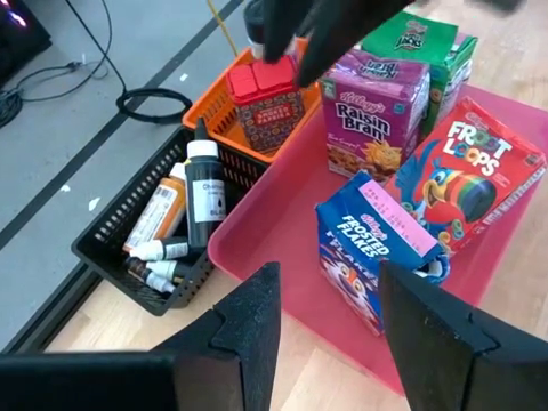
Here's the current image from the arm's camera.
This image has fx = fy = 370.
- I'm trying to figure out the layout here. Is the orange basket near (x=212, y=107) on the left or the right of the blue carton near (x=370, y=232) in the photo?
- Left
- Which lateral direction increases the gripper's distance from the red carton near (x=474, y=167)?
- Left
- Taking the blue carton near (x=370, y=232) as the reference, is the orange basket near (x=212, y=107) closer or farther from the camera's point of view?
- Farther
